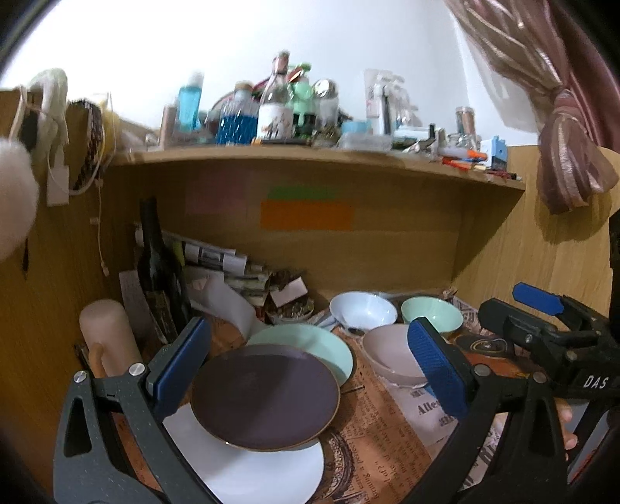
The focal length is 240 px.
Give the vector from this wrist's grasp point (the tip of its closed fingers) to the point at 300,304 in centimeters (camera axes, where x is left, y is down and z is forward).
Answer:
(1.9, 7.7, 34.9)

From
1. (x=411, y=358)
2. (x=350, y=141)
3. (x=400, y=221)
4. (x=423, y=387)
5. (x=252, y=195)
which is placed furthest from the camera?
(x=400, y=221)

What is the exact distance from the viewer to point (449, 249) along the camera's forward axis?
567 millimetres

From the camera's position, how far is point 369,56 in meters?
0.410

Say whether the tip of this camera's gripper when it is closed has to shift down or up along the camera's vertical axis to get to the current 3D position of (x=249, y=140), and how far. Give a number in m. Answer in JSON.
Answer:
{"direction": "up", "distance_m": 0.182}

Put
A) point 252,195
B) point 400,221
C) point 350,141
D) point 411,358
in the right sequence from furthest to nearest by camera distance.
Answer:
point 400,221 > point 252,195 > point 411,358 > point 350,141

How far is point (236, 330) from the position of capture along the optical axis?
378 mm

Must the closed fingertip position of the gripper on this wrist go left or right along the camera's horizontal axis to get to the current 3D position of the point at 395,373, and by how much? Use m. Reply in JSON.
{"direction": "right", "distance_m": 0.118}

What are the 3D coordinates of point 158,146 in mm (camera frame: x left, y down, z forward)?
(205, -141, 253)

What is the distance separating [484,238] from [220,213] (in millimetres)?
607

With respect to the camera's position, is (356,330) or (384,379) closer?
(384,379)

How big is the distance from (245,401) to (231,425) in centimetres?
4.8

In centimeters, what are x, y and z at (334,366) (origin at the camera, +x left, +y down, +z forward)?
(-4.2, 19.7, 37.0)

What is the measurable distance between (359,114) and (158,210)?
0.494 m

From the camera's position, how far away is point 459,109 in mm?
410

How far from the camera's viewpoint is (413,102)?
0.458 m

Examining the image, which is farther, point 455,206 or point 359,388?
point 455,206

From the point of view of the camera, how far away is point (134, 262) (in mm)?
351

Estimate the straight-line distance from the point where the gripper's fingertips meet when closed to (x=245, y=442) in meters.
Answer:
0.215

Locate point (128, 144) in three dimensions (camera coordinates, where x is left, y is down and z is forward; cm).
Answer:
(26.9, -15.8, 25.1)

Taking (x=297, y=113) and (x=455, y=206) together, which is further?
(x=455, y=206)

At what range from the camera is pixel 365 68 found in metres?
0.420

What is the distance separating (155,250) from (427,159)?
15.60 inches

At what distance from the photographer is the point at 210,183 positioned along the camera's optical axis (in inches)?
17.88

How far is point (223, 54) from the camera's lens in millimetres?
369

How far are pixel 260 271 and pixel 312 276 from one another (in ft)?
0.443

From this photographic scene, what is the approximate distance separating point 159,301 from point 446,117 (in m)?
0.731
